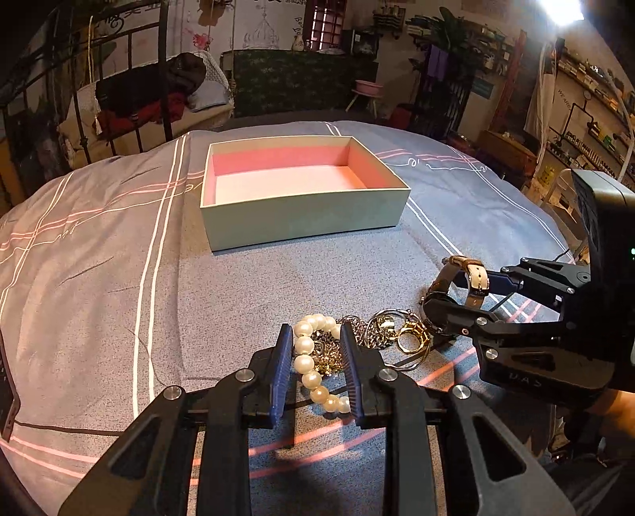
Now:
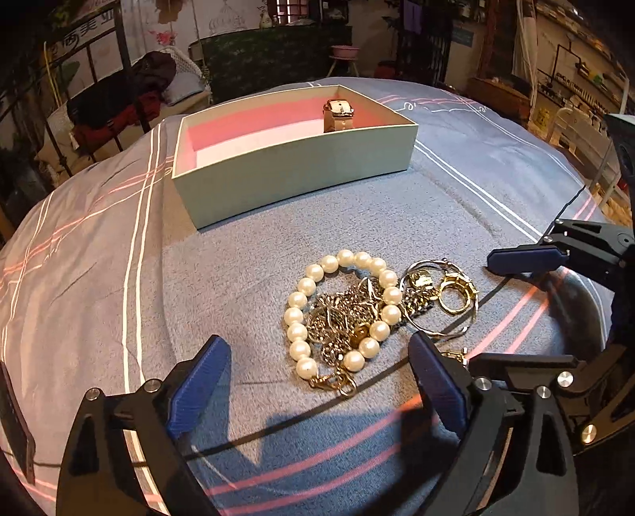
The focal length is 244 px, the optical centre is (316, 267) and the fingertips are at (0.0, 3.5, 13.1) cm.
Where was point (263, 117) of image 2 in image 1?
[281, 156]
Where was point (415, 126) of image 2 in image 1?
[408, 190]
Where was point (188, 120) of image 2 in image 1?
[215, 148]
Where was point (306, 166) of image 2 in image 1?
[311, 217]
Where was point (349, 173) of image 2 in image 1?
[346, 225]
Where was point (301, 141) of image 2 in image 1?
[310, 199]
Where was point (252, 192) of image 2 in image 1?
[263, 230]
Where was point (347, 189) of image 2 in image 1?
[341, 239]
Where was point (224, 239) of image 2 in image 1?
[234, 265]
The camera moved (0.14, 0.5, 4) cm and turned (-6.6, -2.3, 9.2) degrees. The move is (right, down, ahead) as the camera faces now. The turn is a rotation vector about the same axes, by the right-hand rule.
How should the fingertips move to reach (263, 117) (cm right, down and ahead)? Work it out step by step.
In image 1: (281, 156)
Lens distortion: too large to triangulate
Depth by eye ≈ 24.8 cm
Right of the camera ≈ -6.4 cm
Down from the camera ≈ -18.1 cm
Offset = (right, down, depth) - fingertips = (-6.4, -18.1, 24.8) - (0.0, 3.5, 13.1) = (-6.4, -21.6, 11.7) cm
If I closed now, would that point be between the fingertips? no
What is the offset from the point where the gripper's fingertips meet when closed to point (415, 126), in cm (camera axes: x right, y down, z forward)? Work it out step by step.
In image 1: (408, 190)
Lens distortion: too large to triangulate
Depth by eye ≈ 17.1 cm
Right of the camera ≈ 8.5 cm
Down from the camera ≈ -12.1 cm
Offset = (right, down, depth) - fingertips = (8.5, -12.1, 17.1) - (0.0, 3.5, 13.1) = (8.5, -15.6, 4.0) cm
If I closed now, would that point be between the fingertips? no
